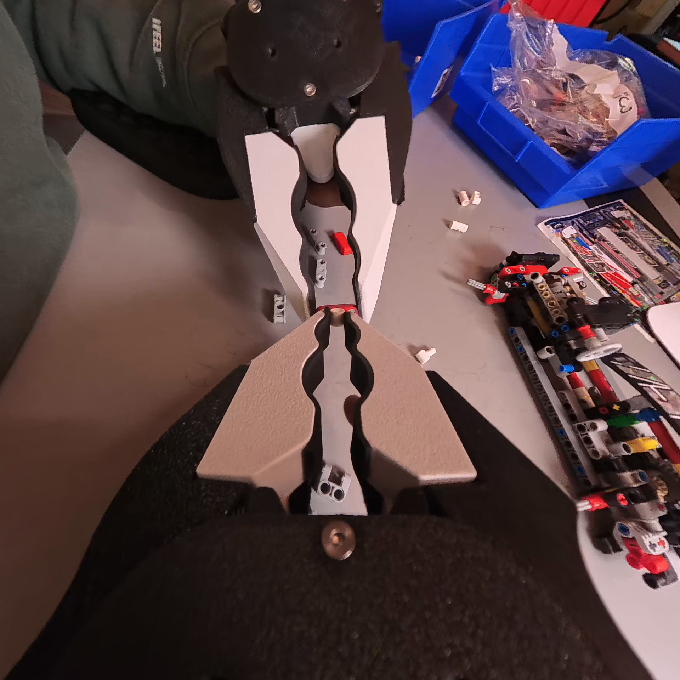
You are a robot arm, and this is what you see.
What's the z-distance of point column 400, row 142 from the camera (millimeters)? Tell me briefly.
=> 139 mm, roughly.
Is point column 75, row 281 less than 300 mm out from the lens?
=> yep
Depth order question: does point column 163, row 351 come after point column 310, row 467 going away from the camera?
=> yep
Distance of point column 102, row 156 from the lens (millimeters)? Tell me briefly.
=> Depth: 237 mm.
